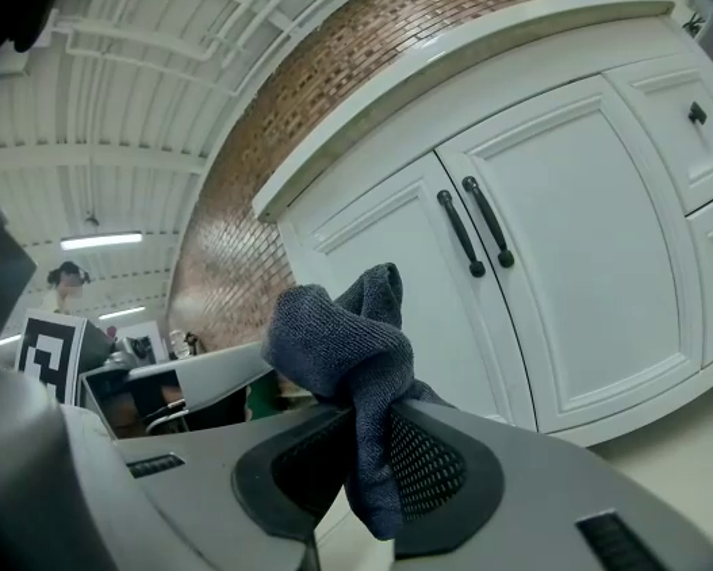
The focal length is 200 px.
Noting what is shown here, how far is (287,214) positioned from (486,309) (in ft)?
1.401

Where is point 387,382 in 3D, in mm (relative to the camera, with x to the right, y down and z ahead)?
(14, 45, 89)

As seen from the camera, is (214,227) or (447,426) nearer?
(447,426)

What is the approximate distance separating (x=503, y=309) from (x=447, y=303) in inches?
3.07

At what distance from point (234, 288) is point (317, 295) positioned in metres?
1.956

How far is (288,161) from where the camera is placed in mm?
357

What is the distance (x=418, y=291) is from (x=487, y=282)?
0.099 metres

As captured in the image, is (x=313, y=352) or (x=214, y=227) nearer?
(x=313, y=352)

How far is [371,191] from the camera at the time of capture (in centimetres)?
31.8

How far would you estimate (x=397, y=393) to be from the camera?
0.291 ft

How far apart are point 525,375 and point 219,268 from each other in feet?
7.755

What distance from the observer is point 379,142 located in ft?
0.979

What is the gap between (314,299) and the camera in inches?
3.41

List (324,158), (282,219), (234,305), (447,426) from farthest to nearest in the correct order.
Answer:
1. (234,305)
2. (282,219)
3. (324,158)
4. (447,426)

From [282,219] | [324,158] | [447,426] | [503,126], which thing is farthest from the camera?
[282,219]

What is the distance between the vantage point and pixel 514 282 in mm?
214

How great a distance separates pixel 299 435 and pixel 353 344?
1.65 inches

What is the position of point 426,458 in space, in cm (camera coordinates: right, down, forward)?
(2.6, 6.6, 6.1)

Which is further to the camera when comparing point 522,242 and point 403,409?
point 522,242

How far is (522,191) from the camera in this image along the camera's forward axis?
19.6 cm

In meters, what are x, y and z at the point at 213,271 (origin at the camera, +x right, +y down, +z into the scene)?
(-1.581, -0.164, 2.030)

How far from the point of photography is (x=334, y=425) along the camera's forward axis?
0.253 feet

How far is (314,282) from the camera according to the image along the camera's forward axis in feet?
1.345
